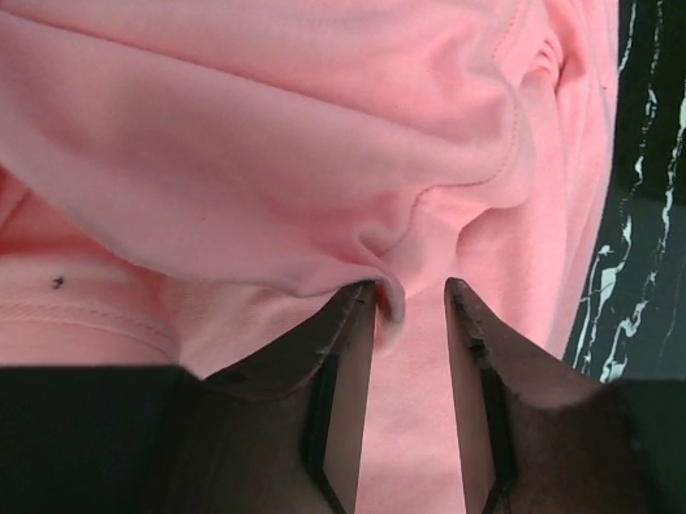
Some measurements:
Q: which way to nudge the arm for the pink cloth at (262, 112), left or right
[A] right
[B] left
A: B
